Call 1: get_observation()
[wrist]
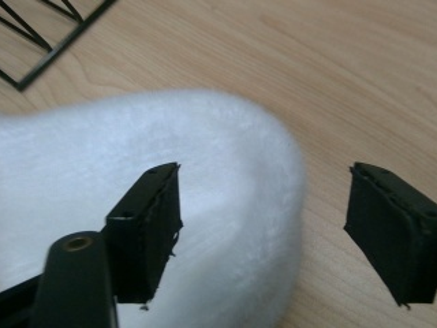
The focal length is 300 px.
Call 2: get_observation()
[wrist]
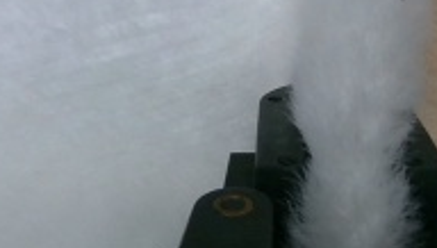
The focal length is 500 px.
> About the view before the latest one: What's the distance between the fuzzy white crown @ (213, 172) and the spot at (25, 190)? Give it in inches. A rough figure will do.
roughly 4 in
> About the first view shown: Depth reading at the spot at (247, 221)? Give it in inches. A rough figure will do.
roughly 6 in
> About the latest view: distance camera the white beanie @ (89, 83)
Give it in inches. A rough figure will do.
roughly 5 in
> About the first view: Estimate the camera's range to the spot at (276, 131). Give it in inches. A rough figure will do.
roughly 7 in
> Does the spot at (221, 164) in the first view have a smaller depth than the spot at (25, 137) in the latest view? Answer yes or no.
no
